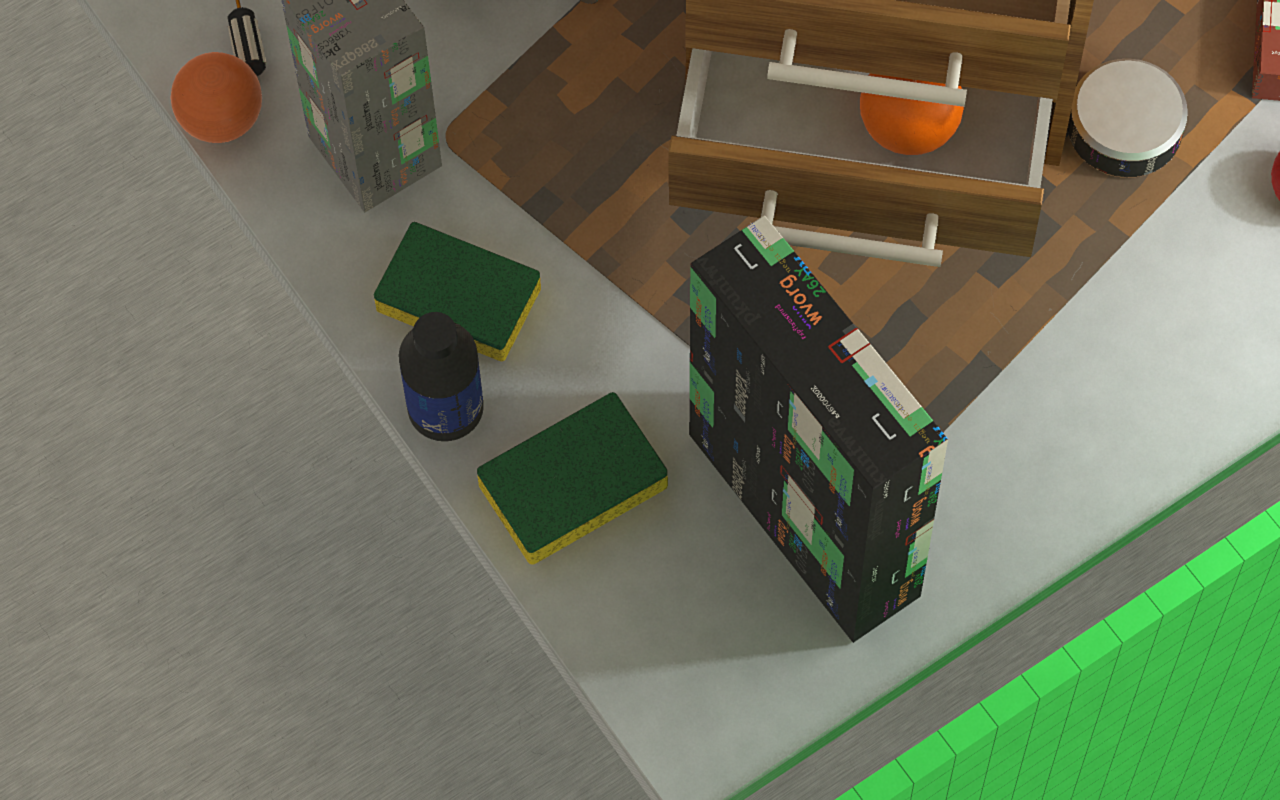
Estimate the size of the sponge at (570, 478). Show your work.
True span ≈ 11.8 cm
Edges: (500, 519), (644, 437)
Apparent span = √((644 - 500)² + (519 - 437)²) = 166 px
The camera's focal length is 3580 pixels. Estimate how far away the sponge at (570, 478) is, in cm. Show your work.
Depth = focal length · true span / apparent span = 3580 · 11.8 / 166 = 254.5 cm
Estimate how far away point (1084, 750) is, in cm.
253.2
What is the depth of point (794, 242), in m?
2.348
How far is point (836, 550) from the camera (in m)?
2.389
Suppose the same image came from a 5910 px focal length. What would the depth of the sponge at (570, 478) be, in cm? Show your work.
Depth = focal length · true span / apparent span = 5910 · 11.8 / 166 = 420.1 cm
